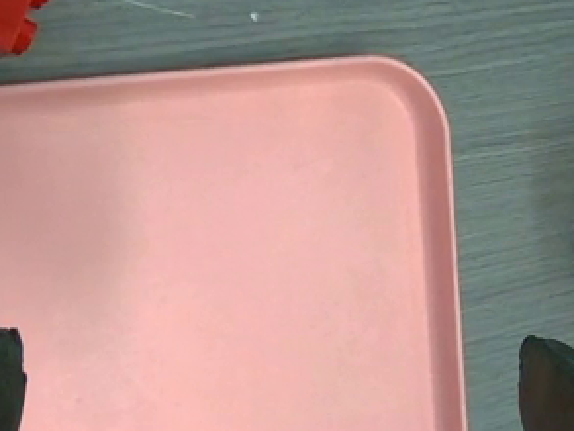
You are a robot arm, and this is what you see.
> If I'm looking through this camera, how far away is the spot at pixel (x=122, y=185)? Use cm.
~29.6 cm
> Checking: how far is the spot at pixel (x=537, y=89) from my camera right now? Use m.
~0.367 m
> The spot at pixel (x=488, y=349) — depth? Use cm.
~37.0 cm
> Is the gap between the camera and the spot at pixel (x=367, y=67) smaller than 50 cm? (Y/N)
Y
